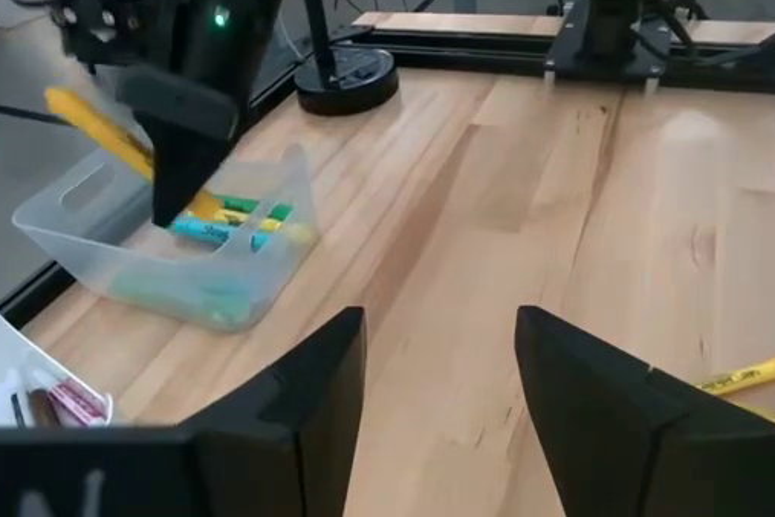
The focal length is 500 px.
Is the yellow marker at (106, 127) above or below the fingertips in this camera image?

Above.

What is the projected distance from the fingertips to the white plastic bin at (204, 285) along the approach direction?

Approx. 0.196m.

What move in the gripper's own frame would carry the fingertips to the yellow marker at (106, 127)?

0.185m left / 0.022m up / 0.201m forward.

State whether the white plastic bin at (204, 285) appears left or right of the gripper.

Left.

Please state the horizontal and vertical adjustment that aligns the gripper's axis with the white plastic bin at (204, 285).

0.138m left / 0.078m down.

